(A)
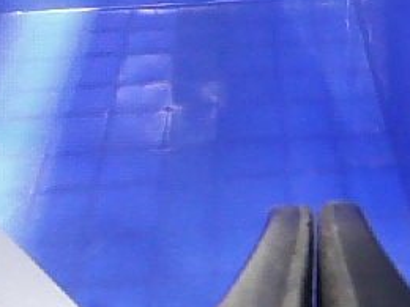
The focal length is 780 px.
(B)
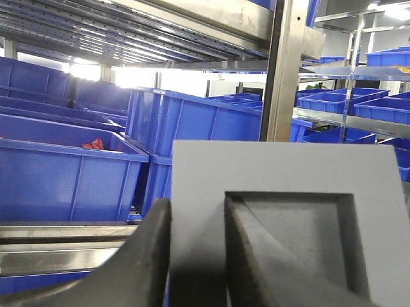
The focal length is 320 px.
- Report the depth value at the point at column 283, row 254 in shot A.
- 10.0 cm.
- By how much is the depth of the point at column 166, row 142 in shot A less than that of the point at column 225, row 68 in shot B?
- 73.5 cm.
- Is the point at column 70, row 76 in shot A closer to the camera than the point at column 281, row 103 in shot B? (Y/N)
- Y.
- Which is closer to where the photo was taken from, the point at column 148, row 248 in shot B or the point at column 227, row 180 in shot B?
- The point at column 148, row 248 in shot B.
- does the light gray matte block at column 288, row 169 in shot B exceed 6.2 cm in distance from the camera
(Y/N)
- Y.
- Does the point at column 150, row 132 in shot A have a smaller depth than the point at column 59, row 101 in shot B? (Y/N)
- Y.
